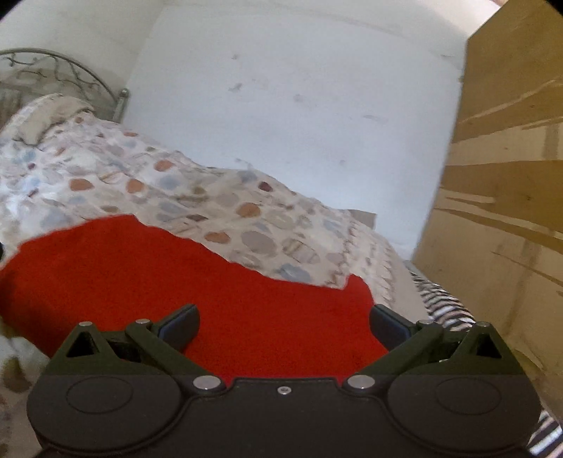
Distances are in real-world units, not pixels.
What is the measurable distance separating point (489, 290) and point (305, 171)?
3.786ft

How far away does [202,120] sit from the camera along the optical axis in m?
1.52

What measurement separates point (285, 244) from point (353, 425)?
508 mm

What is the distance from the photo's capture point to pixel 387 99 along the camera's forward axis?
133.6 cm

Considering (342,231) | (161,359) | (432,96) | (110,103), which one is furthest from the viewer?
(110,103)

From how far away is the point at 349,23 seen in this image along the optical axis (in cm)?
124.7

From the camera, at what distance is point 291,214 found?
678 millimetres

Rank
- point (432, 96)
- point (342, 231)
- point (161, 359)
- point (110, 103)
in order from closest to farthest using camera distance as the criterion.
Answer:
point (161, 359), point (342, 231), point (432, 96), point (110, 103)

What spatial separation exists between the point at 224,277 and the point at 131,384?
25.1 centimetres

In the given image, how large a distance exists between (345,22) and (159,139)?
1.51 metres

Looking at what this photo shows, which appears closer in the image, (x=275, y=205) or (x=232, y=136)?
(x=275, y=205)

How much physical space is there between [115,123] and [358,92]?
1.31 metres

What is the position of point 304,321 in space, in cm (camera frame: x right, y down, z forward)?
(2.0, 8.2, 26.9)

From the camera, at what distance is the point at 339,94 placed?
137.8cm

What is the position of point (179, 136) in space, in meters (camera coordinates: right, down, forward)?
(-0.708, -0.715, 1.564)

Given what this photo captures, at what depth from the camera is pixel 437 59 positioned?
1.20 metres

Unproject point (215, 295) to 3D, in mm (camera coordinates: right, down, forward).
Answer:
(-73, 54, 264)

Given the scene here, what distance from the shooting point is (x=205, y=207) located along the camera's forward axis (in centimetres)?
60.4

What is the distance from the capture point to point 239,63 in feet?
4.62

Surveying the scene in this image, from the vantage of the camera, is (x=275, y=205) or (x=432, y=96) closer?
(x=275, y=205)

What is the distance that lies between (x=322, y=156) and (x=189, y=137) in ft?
2.85

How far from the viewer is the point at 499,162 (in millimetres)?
779

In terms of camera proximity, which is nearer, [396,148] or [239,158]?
[396,148]
